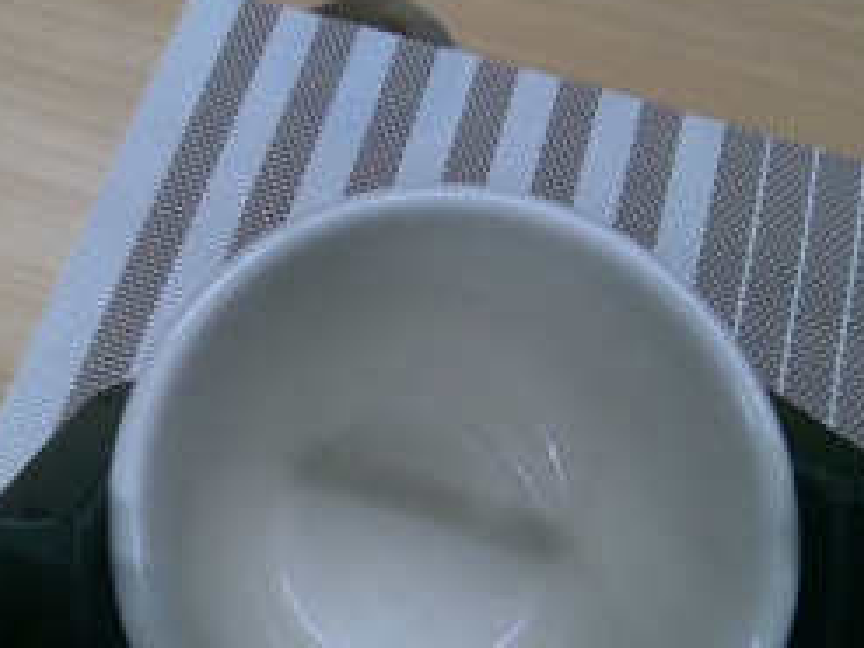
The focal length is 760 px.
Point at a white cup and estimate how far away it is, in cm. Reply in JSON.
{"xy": [452, 502], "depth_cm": 9.5}
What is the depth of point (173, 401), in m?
0.073
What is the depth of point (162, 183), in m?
0.196
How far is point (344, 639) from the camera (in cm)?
9.1
